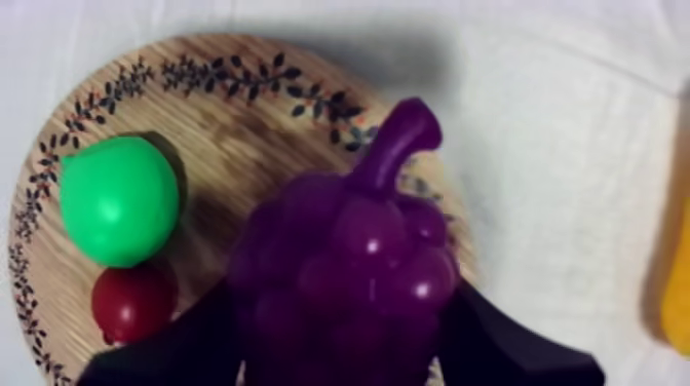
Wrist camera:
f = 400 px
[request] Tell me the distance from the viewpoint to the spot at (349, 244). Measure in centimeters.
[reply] 9 cm from the camera.
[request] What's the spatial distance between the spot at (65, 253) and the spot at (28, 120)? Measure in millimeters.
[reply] Looks like 91 mm.
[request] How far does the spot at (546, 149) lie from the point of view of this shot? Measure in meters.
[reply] It's 0.21 m away.
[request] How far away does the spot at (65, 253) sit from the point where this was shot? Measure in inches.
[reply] That's 8 in.
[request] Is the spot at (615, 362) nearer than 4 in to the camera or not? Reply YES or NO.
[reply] NO
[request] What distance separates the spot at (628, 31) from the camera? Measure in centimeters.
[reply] Close to 21 cm.
